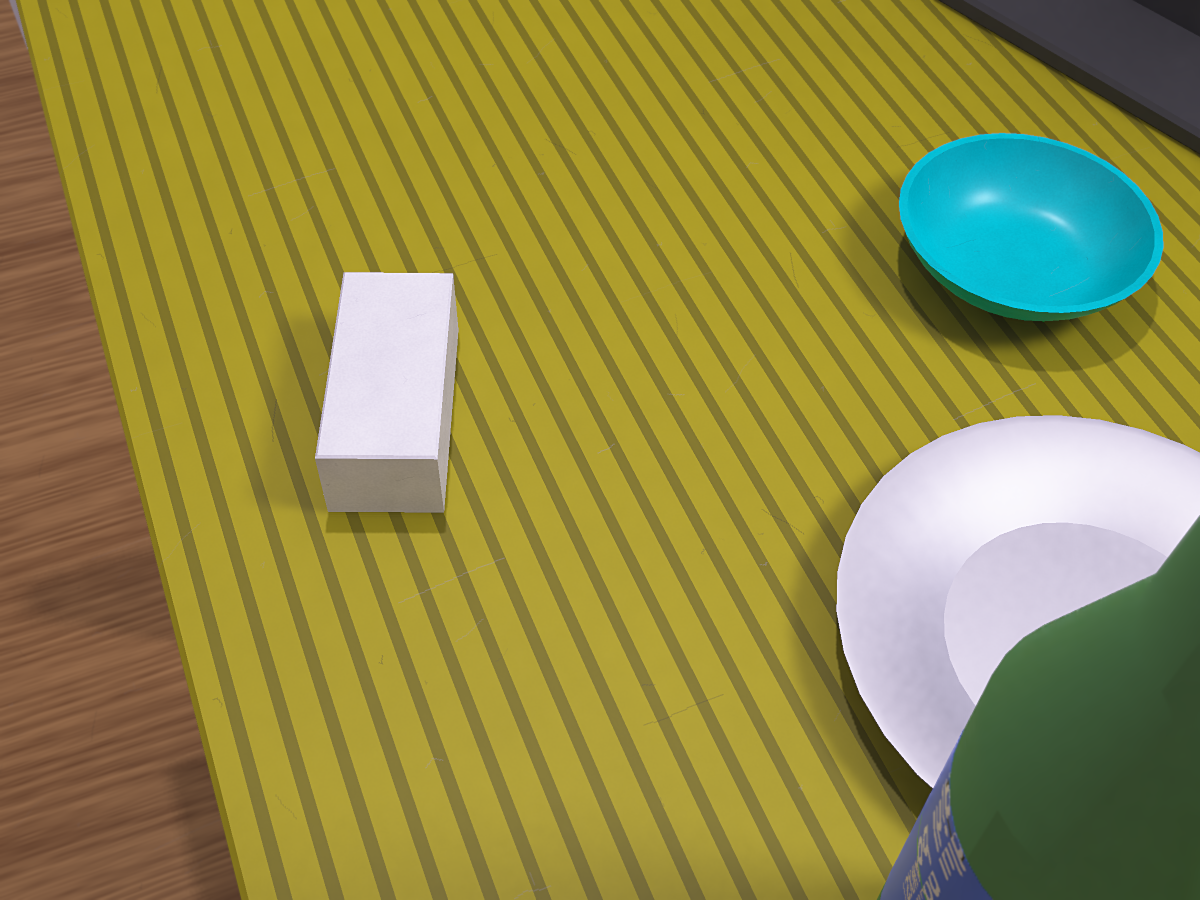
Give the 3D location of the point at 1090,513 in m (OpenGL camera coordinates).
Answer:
(0.155, -0.020, -0.428)

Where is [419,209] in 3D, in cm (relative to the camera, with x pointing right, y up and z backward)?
(-6.9, 9.1, -51.7)

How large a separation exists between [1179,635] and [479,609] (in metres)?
0.249

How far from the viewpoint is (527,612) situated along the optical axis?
40.9 cm

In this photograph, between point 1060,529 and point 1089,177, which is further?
point 1089,177

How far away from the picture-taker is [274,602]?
0.410 m

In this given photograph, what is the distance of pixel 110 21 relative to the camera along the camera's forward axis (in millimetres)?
585

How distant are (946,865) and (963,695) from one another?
138 mm

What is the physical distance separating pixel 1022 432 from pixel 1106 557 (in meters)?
0.047

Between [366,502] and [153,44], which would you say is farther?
[153,44]

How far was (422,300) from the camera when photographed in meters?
0.447

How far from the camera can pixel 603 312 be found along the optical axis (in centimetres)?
48.6

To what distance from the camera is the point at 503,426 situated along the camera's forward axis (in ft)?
1.486

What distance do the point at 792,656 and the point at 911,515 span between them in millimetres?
59

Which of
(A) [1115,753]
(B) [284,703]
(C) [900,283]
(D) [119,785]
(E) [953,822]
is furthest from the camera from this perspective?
(D) [119,785]

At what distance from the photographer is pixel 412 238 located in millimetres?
507

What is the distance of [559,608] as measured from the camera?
0.410 meters
